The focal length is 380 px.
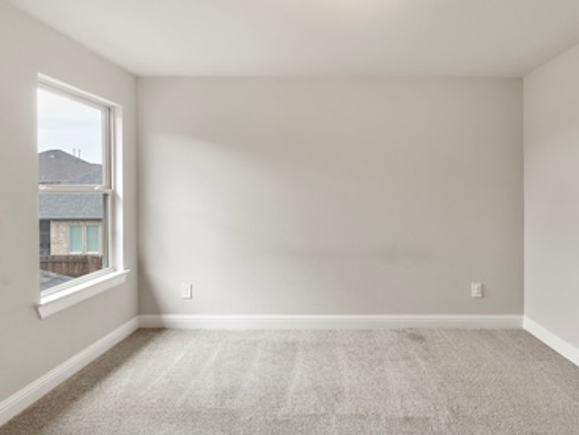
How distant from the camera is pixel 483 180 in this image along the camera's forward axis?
321cm

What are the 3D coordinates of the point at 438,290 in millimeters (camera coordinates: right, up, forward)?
(1373, -658, 3319)

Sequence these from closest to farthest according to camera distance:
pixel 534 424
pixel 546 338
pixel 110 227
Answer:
pixel 534 424 → pixel 546 338 → pixel 110 227

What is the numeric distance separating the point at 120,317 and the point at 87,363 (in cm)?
49

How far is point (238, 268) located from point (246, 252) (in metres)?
0.16

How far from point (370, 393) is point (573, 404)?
116 centimetres

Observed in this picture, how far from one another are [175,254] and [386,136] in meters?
2.18

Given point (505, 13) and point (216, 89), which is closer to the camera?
point (505, 13)

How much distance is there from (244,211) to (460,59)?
7.25 feet

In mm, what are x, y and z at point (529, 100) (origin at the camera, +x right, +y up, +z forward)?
(2116, 1031, 3003)

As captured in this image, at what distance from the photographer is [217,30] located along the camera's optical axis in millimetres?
2415

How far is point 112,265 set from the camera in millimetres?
3445

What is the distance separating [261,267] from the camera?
3498 mm

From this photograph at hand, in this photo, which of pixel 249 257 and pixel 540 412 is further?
pixel 249 257

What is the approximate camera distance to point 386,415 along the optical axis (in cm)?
209

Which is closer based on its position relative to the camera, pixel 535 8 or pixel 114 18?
pixel 535 8

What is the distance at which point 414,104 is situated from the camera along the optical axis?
3.23 m

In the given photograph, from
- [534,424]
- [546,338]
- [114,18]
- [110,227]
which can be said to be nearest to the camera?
[534,424]

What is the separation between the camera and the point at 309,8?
2035 mm

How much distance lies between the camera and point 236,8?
2.10 meters

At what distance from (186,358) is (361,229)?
172 centimetres

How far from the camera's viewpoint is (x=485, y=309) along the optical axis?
3276 mm

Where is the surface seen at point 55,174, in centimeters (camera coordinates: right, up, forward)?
(-154, 31, 277)
